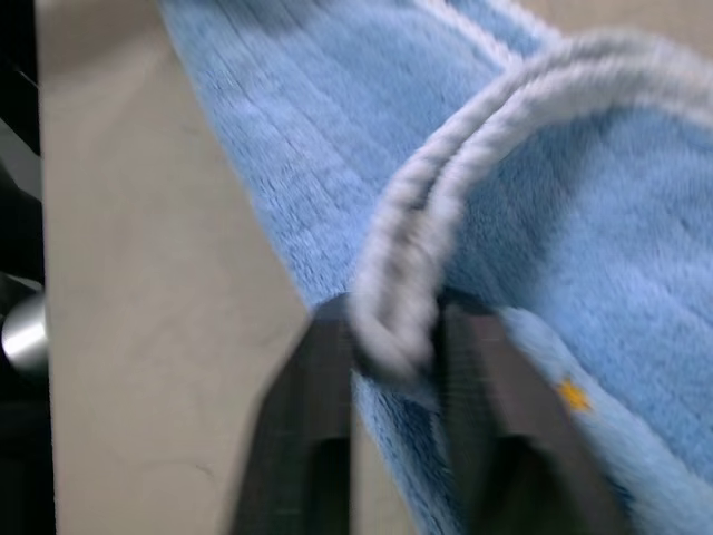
### how far between the surface at column 187, row 258 and the surface at column 490, row 322
Use centimetres.
Approximately 11.3 centimeters

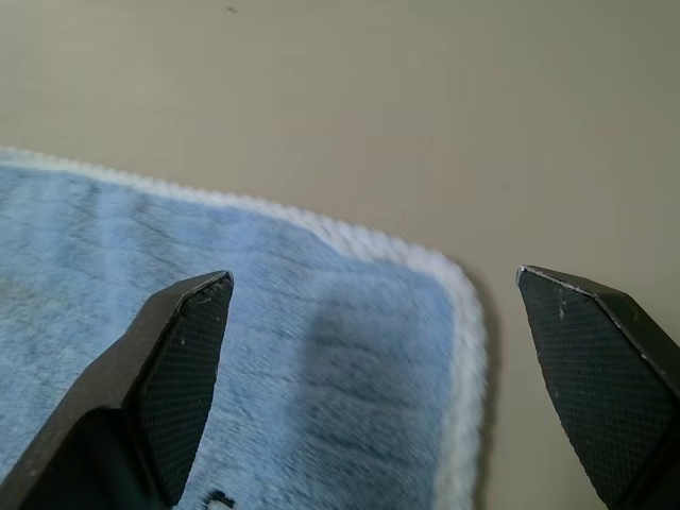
### how far between the surface at column 307, row 405 and the surface at column 156, row 275
Use centimetres.
Approximately 6.9 centimeters

